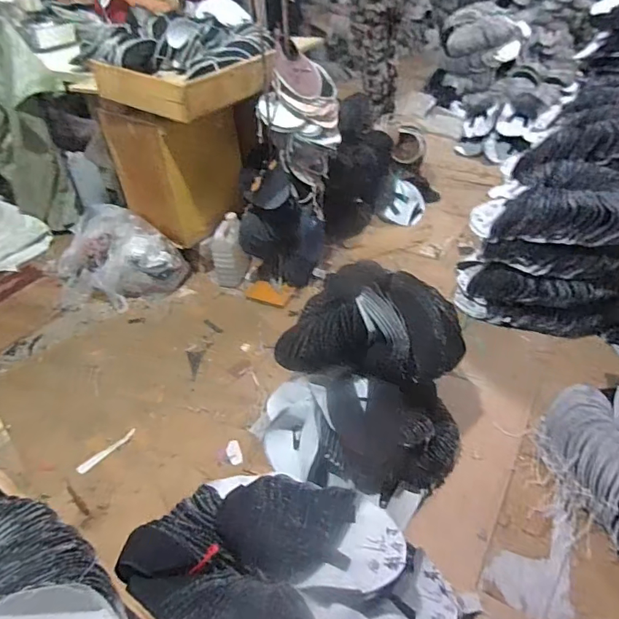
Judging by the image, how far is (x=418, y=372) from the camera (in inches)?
47.58

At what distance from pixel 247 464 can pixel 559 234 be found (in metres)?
1.163

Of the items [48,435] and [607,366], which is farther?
[607,366]

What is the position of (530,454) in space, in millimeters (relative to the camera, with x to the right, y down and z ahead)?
(621, 407, 1307)

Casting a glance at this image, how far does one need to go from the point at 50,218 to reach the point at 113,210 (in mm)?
413

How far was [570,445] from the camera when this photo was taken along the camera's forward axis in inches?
47.36

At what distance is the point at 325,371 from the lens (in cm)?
120.1

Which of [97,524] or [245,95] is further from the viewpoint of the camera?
[245,95]

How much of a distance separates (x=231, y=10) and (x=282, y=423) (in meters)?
1.466

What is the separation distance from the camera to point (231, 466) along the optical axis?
4.209 feet

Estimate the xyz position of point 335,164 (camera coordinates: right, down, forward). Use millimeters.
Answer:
(118, -657, 2105)

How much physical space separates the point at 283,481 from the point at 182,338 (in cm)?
87.3

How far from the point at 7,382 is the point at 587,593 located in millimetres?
1706

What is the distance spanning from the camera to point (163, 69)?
1635 mm

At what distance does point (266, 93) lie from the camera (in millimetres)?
1540

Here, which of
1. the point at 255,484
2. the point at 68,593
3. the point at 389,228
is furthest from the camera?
the point at 389,228

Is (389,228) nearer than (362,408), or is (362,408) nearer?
(362,408)

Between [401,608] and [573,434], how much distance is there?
654 mm

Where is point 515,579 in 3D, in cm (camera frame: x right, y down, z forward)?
(48.3, 63.3, 109.0)

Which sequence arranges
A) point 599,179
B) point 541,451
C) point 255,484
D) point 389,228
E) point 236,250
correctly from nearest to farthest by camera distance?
point 255,484
point 541,451
point 599,179
point 236,250
point 389,228

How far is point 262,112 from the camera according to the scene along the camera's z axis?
1560 mm

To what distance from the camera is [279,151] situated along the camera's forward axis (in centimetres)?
158.7

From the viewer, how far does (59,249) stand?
2.027 m
